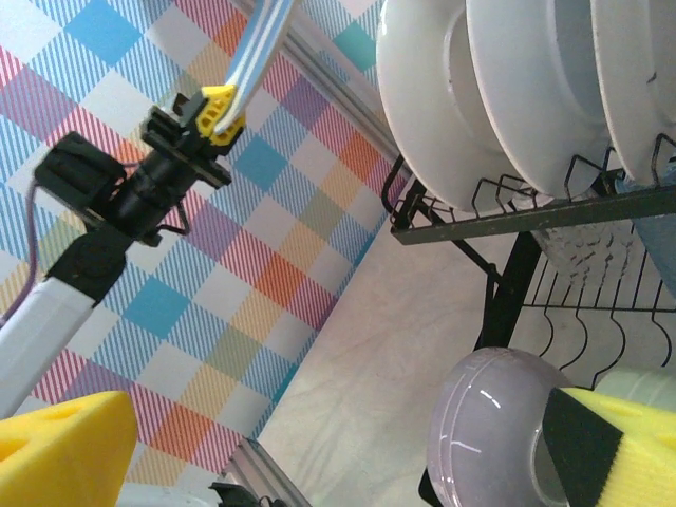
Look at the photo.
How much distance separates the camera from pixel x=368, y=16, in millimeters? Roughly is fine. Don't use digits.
seven hundred thirty millimetres
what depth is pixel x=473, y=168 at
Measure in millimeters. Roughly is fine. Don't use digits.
three hundred six millimetres
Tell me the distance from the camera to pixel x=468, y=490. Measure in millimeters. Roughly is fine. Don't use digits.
three hundred four millimetres
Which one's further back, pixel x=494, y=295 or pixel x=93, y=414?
pixel x=494, y=295
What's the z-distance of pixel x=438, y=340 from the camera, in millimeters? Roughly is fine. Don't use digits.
six hundred ten millimetres
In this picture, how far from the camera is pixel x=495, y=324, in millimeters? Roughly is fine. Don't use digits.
four hundred seventy-four millimetres
